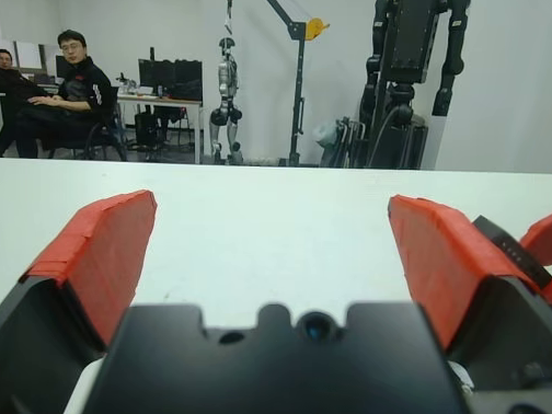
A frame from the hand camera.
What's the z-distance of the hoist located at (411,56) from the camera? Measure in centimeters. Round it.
Approx. 142 centimeters.
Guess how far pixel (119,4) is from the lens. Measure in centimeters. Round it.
Approx. 311 centimeters.
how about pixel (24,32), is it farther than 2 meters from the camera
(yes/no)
Yes.
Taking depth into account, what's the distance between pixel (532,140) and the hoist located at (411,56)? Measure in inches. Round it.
Approx. 43 inches.
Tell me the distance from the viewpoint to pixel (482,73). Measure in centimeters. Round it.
Approx. 187 centimeters.
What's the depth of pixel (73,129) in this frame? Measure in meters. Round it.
Approx. 2.22 meters.
